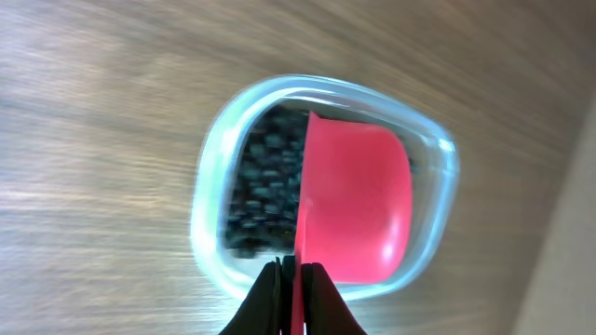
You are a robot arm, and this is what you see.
- What depth does the camera see the spot at (39, 200) at? Give it in inches. Format: JSON
- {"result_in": 6.4}
- Figure out the depth difference between the spot at (287, 21) and the closer spot at (53, 236)
Give it in inches. Format: JSON
- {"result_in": 1.4}
- How far do you reckon the spot at (39, 200) is from the spot at (53, 236)? Give it in inches. Format: JSON
- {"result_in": 0.9}
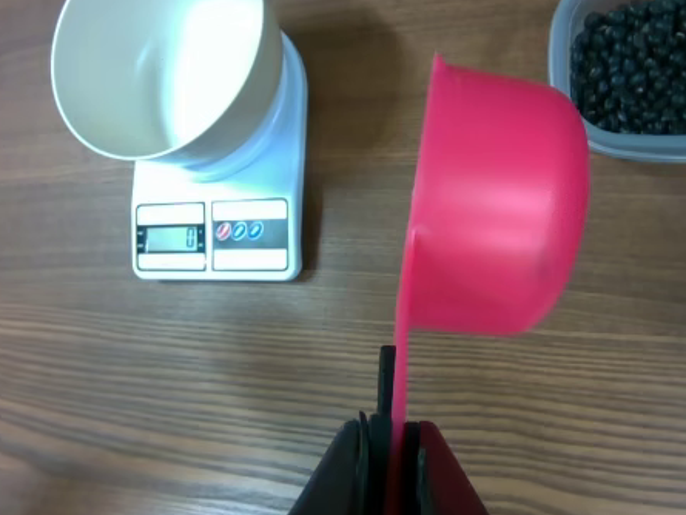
- What depth does the camera see the spot at (370, 176) at? Give it in inches. Format: JSON
- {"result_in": 15.3}
- Figure out the depth difference between the spot at (73, 235) and the closer spot at (666, 199)
Give it in inches. Format: JSON
- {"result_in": 7.1}
- How far do you reckon the spot at (370, 176) is from the spot at (609, 488)? Give it in inches. Format: JSON
- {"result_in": 10.7}
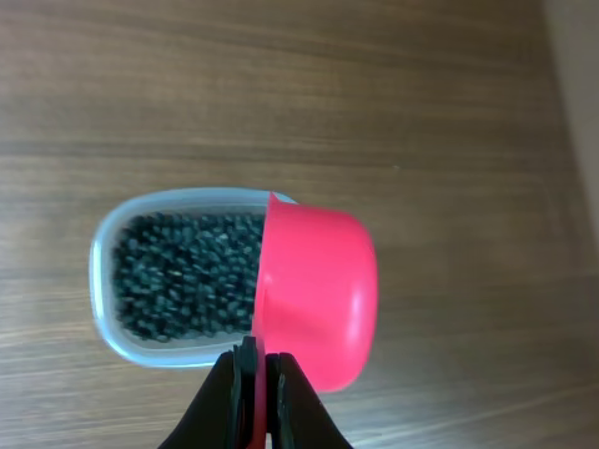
- What depth does the camera see the spot at (24, 156) at? Give it in inches. Format: JSON
- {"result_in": 12.2}
- How far do you reckon the spot at (383, 182) is from the spot at (240, 432)? Give it in inches. Format: JSON
- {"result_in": 15.0}
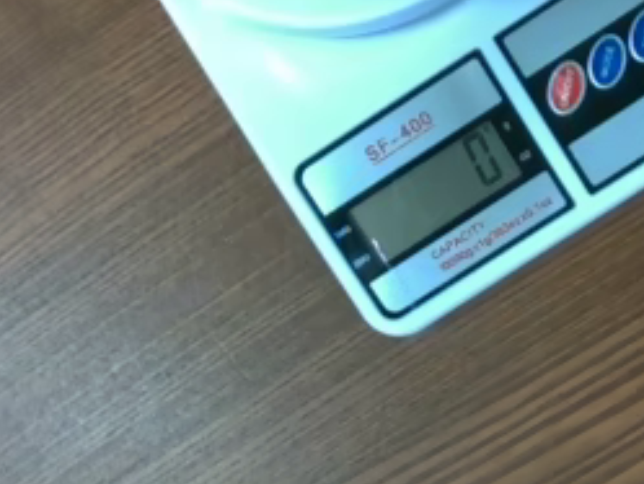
- What depth does the camera see the spot at (642, 71) at? Give it in inches. Format: JSON
- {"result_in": 9.6}
- How far do you reckon the spot at (619, 125) is from the spot at (642, 71)? Give it in inches. Format: JSON
- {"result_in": 0.7}
